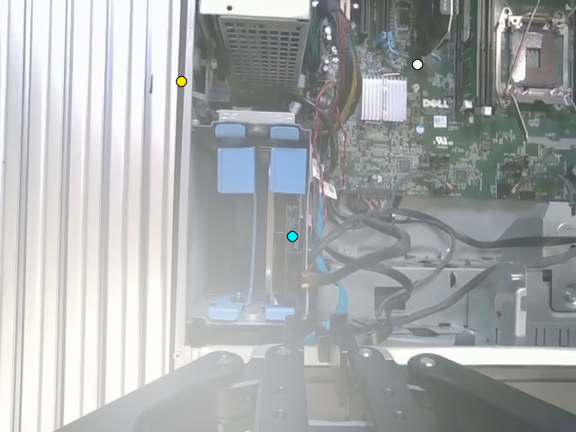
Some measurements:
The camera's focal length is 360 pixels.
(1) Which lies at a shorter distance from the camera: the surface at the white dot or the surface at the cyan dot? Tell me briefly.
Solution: Going with the surface at the cyan dot.
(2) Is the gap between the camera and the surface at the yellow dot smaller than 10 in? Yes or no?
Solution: Yes.
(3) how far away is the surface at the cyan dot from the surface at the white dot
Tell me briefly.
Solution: Estimated: 9.8 in.
